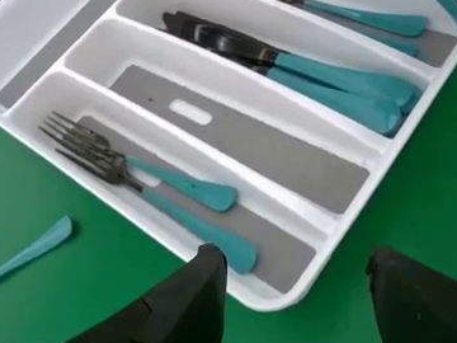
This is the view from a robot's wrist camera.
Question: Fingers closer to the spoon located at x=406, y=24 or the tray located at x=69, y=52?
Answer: The spoon.

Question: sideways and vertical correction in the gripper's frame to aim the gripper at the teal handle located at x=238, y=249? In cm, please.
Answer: Left by 2.5 centimeters; down by 5.6 centimeters.

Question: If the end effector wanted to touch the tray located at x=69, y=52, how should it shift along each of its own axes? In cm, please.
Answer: Left by 15.9 centimeters; up by 5.3 centimeters; forward by 23.5 centimeters.

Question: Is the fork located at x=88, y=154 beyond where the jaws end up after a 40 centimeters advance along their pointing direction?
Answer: No.

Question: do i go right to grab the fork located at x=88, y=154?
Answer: No.

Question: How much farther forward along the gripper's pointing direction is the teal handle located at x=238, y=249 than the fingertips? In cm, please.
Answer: 12.0 centimeters.

